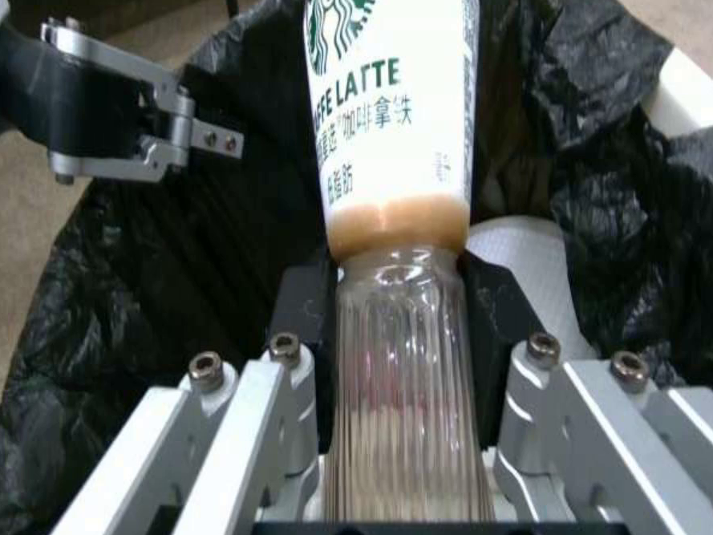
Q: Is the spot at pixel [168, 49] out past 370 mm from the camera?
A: Yep
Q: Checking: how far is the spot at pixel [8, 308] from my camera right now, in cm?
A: 54.1
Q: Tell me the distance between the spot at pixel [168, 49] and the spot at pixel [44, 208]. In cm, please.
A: 35.9
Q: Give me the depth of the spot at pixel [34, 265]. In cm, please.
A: 57.2
